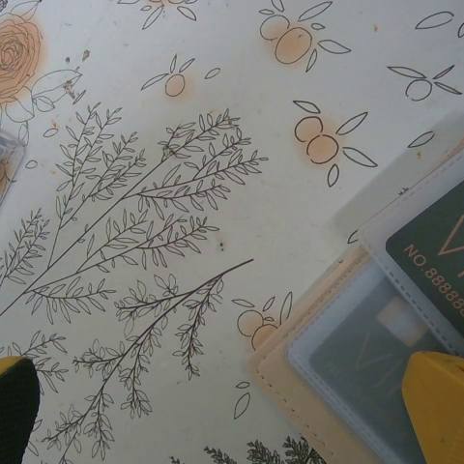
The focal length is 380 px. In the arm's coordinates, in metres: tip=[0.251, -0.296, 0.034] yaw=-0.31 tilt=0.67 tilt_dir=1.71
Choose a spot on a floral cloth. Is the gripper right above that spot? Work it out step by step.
Floral cloth: pixel (225, 145)
Where the gripper would land: (248, 355)
Gap right in the image ~ -0.005 m
Gap up in the image ~ 0.069 m
Image right, in the arm's axes = (cos(yaw), sin(yaw)) = (cos(-0.31), sin(-0.31)) = (0.952, -0.305)
Image up, in the arm's axes = (-sin(yaw), cos(yaw)) = (0.305, 0.952)
Move = gap right * image right + gap up * image up = -0.005 * (0.952, -0.305) + 0.069 * (0.305, 0.952) = (0.016, 0.067) m
New position = tip + move = (0.251, -0.296) + (0.016, 0.067) = (0.267, -0.229) m
Distance to move = sqrt(0.016**2 + 0.067**2) = 0.069 m
Lined up (within 0.02 m)? 0.069 >= 0.02, so no
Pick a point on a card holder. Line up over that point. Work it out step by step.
Card holder: pixel (332, 329)
Where the gripper would land: (248, 355)
Gap right in the image ~ 0.026 m
Gap up in the image ~ 0.008 m
Image right, in the arm's axes = (cos(yaw), sin(yaw)) = (cos(-0.31), sin(-0.31)) = (0.952, -0.305)
Image up, in the arm's axes = (-sin(yaw), cos(yaw)) = (0.305, 0.952)
Move = gap right * image right + gap up * image up = 0.026 * (0.952, -0.305) + 0.008 * (0.305, 0.952) = (0.027, 0.000) m
New position = tip + move = (0.251, -0.296) + (0.027, 0.000) = (0.278, -0.296) m
Distance to move = sqrt(0.027**2 + 0.000**2) = 0.027 m
Already lined up (within 0.02 m)? 0.027 >= 0.02, so no
